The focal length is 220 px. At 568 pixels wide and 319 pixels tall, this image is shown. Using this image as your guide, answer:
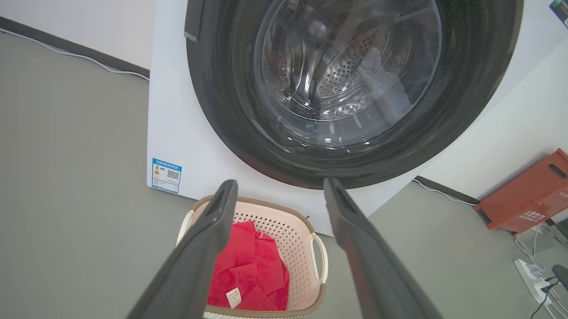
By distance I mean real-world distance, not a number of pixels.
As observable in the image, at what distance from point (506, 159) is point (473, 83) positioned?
5.206 ft

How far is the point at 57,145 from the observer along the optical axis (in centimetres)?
63.1

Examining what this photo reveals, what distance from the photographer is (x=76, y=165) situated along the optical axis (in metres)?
0.611

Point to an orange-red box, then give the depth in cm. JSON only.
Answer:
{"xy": [528, 195], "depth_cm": 142.2}

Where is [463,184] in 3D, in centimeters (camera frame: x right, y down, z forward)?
(132.7, 11.2, 158.9)

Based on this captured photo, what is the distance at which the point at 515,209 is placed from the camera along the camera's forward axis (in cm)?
146.1

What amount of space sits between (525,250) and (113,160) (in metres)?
2.513

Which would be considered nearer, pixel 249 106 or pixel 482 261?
pixel 249 106

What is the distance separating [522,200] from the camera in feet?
4.725

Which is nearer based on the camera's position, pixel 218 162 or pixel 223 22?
pixel 223 22

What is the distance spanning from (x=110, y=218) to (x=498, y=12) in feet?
2.815

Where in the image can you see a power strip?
(530, 275)

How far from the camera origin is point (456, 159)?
141.4 centimetres

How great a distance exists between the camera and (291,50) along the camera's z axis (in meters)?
0.402

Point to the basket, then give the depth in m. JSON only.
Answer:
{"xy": [284, 223], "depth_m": 0.598}

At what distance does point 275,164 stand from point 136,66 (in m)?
1.066

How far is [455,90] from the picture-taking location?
1.203 ft

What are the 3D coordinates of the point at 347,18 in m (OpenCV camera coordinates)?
(0.106, -0.253, 0.361)

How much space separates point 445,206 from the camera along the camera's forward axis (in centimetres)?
143.1
